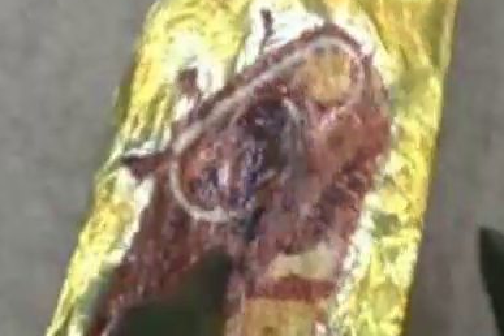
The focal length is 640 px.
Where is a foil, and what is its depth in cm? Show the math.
Position in the image: (296, 77)
Edges: (94, 186), (421, 236)
Size in the image = √((421 − 94)² + (236 − 186)²) = 331 px
Physical size ≈ 6.9 cm
Depth = focal length × physical size / size in the image = 640 × 6.9 / 331 = 13.3 cm
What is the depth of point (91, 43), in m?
0.155
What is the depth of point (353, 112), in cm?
13.7
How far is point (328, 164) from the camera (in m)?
0.135
